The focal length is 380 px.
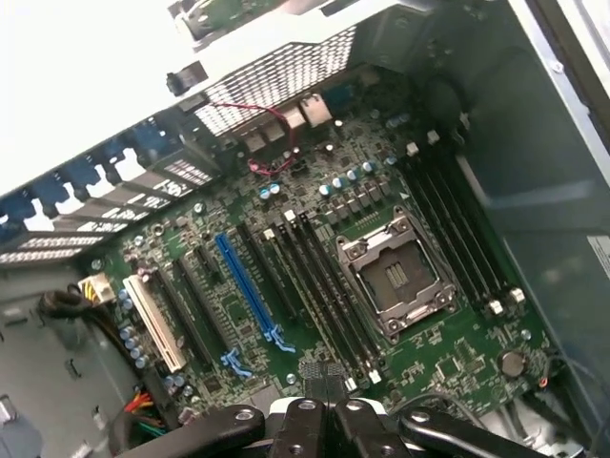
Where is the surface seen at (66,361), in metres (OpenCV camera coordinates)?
(-0.166, 0.089, 0.259)

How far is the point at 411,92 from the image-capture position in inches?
12.69

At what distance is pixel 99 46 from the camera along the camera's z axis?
0.335 meters

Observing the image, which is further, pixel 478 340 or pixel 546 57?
pixel 478 340

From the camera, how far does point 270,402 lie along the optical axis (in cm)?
31.1

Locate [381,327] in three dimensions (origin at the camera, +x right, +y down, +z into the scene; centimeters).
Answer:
(6.5, 8.0, 31.7)

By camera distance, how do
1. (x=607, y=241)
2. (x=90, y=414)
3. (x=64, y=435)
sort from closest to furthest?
(x=607, y=241) → (x=64, y=435) → (x=90, y=414)

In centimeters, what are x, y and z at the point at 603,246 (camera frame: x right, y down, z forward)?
(17.1, 0.8, 21.2)

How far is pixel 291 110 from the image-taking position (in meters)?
0.293

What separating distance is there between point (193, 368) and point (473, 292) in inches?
9.70

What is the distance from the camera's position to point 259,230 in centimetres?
32.0

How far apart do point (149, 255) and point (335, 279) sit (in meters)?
0.160

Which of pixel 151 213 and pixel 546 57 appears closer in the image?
pixel 546 57

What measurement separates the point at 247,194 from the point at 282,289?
0.087 metres

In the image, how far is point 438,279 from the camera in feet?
1.035

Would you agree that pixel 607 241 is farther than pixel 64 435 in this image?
No

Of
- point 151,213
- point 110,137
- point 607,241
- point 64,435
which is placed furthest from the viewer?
point 151,213

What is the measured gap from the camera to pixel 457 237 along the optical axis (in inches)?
12.48

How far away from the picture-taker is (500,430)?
1.106 feet

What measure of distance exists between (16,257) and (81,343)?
81 mm

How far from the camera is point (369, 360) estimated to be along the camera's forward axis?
0.316m

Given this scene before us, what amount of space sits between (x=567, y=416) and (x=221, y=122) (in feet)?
1.281

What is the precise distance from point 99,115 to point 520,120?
0.758 feet
